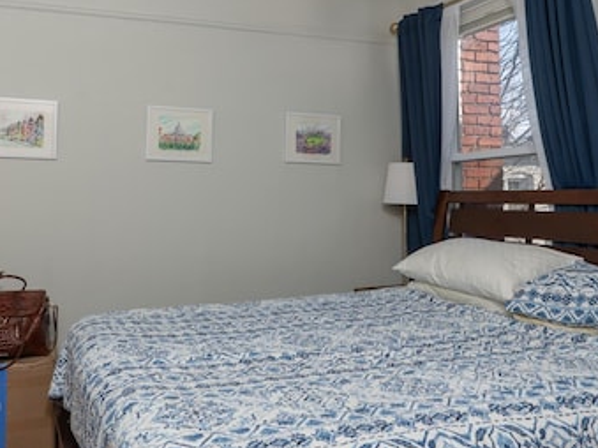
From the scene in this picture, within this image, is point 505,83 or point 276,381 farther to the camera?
point 505,83

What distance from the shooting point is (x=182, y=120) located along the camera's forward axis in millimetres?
3178

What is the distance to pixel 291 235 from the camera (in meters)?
3.49

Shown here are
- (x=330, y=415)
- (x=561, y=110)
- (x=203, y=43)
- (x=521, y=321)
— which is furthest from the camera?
(x=203, y=43)

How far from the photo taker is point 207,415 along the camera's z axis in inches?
48.1

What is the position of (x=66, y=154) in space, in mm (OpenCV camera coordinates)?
(-1205, -360, 2924)

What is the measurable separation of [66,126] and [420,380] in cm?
225

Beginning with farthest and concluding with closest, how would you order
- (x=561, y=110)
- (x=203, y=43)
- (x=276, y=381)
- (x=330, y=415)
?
(x=203, y=43) > (x=561, y=110) > (x=276, y=381) > (x=330, y=415)

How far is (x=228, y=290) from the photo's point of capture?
3324 millimetres

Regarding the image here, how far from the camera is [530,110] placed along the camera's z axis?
9.38 feet

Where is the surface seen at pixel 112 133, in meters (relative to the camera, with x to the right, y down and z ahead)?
(-1.00, -0.48, 3.03)

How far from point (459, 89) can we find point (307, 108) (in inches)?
33.8

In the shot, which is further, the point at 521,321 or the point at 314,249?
the point at 314,249

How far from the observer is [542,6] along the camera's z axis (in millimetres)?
2737

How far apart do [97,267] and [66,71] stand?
3.38ft

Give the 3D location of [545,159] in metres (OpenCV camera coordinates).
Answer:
(1.13, -0.30, 2.80)

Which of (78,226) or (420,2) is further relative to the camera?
(420,2)

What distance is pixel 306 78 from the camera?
3.50m

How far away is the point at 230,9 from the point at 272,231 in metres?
1.29

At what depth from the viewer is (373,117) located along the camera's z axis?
12.2 feet

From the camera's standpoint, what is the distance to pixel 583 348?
1.85 m

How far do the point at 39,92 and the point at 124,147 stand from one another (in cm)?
50

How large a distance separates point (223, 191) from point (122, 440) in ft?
7.30
